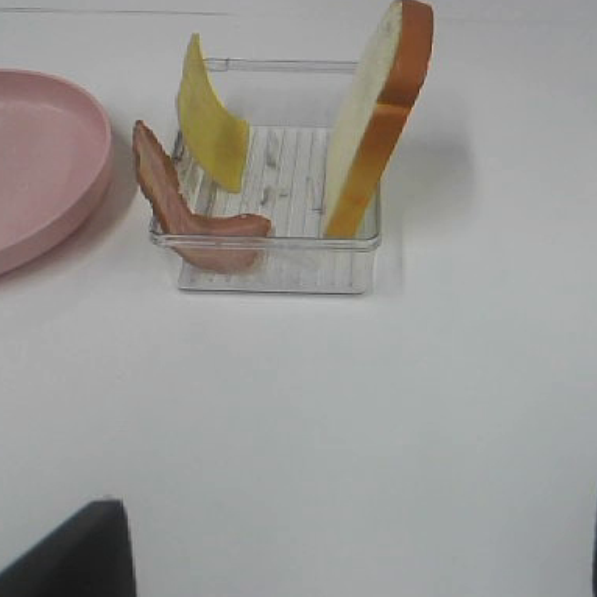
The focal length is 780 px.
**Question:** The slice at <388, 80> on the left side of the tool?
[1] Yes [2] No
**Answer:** [2] No

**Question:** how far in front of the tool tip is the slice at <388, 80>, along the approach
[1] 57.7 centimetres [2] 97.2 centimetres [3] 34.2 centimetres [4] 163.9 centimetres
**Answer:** [3] 34.2 centimetres

